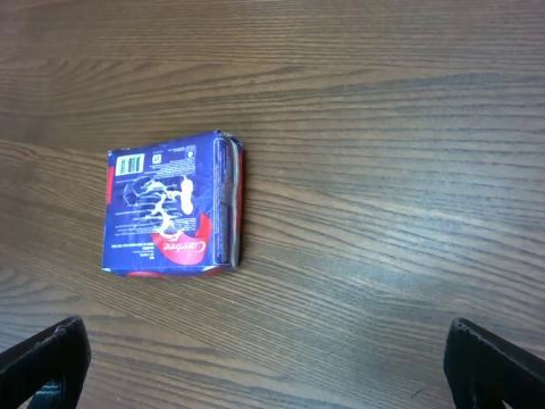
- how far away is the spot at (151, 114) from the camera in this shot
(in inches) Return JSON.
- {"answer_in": 16.5}
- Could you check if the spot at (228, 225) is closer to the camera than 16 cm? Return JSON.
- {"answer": false}
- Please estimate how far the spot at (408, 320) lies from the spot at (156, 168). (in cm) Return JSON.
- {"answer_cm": 24.8}
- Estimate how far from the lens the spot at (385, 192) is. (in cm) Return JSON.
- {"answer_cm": 31.6}
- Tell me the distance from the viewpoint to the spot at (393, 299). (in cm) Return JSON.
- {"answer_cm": 29.8}
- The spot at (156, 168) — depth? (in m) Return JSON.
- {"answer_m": 0.328}
